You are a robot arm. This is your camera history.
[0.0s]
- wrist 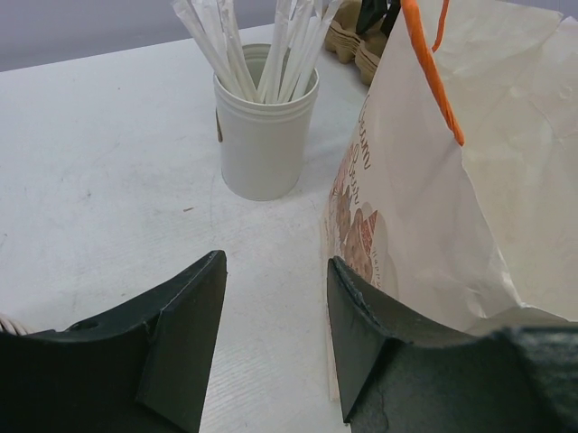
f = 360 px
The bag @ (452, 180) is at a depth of 0.15 metres.
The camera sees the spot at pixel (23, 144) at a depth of 0.47 metres.
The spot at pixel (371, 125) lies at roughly 0.25 metres from the camera.
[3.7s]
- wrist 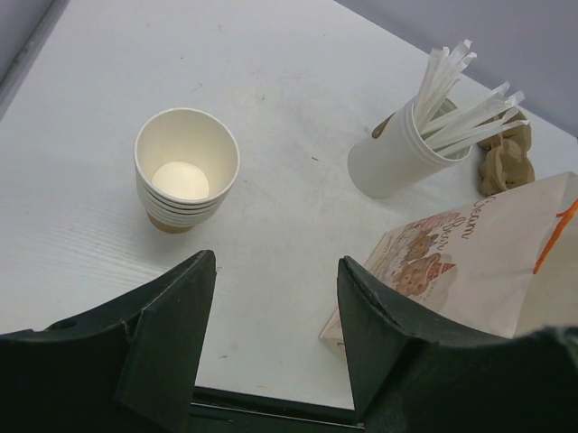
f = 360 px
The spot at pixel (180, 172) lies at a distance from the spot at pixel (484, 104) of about 0.36 metres.
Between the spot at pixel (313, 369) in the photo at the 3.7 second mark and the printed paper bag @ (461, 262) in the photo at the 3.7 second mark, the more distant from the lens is the spot at pixel (313, 369) in the photo at the 3.7 second mark.
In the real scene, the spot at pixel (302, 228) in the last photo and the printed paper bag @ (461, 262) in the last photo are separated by 0.23 metres, point to point.
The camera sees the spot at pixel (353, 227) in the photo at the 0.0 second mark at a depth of 0.27 metres.
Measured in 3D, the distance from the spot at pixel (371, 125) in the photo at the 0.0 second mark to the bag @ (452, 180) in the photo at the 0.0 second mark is 0.11 metres.
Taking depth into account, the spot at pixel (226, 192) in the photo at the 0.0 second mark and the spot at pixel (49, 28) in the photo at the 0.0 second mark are 0.41 metres apart.
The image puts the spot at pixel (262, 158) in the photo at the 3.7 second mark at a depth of 0.52 metres.
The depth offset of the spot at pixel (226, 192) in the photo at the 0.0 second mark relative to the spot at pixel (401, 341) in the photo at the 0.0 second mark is 0.40 metres.
